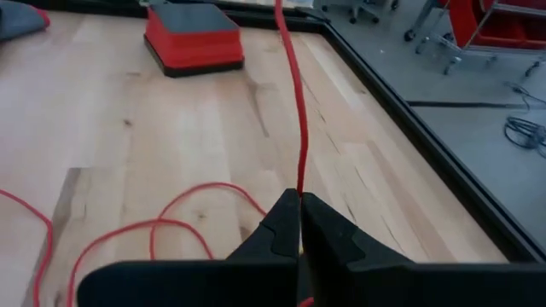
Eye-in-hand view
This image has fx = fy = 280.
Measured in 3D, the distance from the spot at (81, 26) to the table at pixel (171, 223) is 365 mm.
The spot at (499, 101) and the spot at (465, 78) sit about 352 mm from each other.
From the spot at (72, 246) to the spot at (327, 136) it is 253 mm.
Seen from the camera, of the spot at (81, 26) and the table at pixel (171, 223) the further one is the spot at (81, 26).
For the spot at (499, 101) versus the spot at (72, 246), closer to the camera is the spot at (72, 246).
